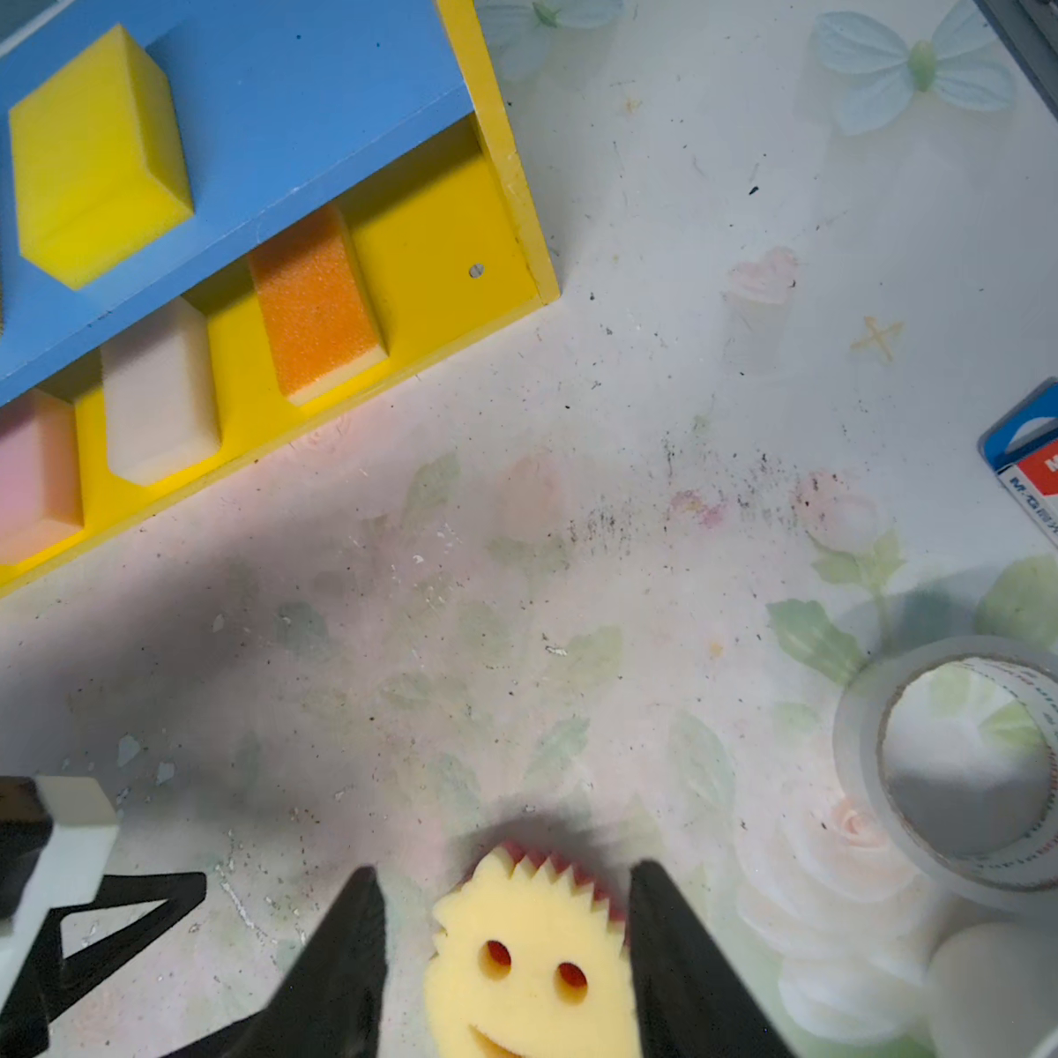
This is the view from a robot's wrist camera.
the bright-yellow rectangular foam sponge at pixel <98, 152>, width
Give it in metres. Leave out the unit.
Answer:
0.080
